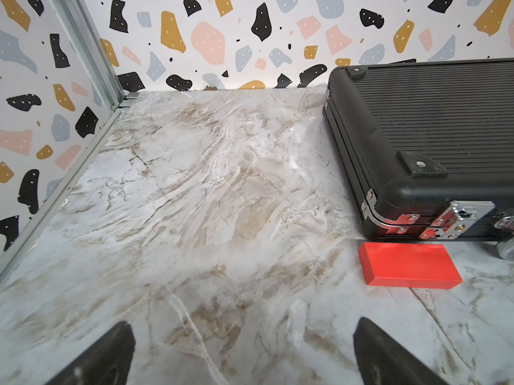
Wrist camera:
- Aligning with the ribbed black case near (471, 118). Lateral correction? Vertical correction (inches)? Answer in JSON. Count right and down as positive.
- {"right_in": 7.8, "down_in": -2.5}
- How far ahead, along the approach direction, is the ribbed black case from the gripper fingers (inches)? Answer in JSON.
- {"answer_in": 5.6}
